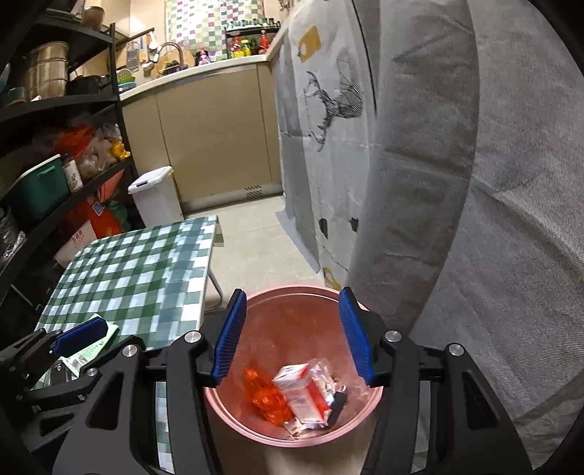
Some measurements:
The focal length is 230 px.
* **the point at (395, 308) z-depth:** 272 millimeters.
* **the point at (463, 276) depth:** 175 millimeters.
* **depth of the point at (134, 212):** 1066 millimeters.
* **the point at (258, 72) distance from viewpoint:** 904 millimeters.
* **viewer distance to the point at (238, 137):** 1081 millimeters.
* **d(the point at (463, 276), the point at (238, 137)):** 1167 millimeters.
